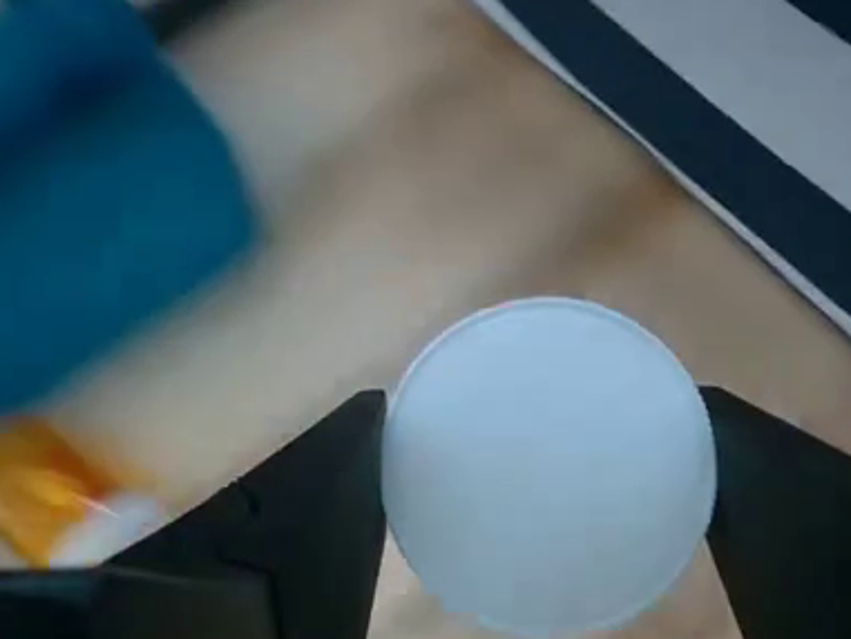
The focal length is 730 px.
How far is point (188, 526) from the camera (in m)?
0.065
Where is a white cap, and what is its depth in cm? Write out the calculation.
Location: (550, 447)
Opposite edges: (519, 303), (576, 631)
Apparent size = sqrt((576 - 519)^2 + (631 - 303)^2) = 333 px
Actual size ≈ 4.4 cm
Depth = focal length * actual size / apparent size = 730 * 4.4 / 333 = 9.6 cm
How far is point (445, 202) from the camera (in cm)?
32.5
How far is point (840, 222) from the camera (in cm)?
22.3
